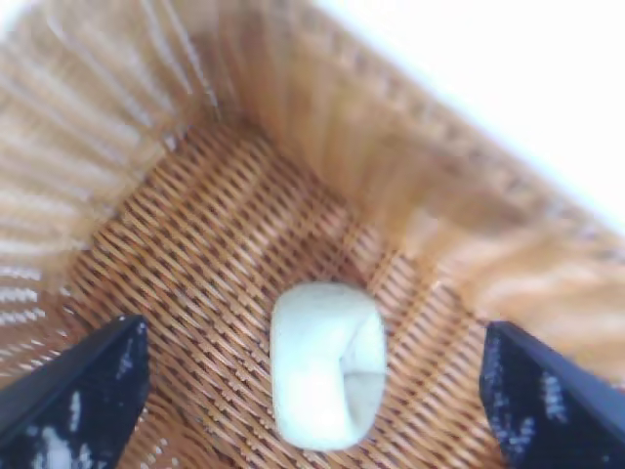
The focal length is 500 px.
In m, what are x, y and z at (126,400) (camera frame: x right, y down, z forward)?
(-0.040, 0.038, 0.107)

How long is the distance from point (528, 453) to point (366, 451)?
0.118 metres

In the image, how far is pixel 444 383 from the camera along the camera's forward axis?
209 millimetres

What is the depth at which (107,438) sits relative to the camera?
0.100 meters

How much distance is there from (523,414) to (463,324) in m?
0.114

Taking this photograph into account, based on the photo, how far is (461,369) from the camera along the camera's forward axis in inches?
8.27

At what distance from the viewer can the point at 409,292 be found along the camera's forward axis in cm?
21.5

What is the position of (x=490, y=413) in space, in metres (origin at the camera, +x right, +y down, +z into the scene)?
(0.040, 0.044, 0.116)

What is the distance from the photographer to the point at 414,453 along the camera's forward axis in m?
0.205

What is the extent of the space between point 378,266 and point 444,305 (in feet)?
0.106

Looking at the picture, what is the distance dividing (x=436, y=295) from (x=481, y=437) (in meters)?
0.059

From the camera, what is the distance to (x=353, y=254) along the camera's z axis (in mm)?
216

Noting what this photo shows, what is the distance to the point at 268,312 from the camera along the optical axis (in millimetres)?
213

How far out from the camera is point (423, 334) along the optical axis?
21.2 cm

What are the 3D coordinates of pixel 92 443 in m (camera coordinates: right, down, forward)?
(-0.041, 0.041, 0.094)

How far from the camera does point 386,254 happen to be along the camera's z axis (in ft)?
0.710
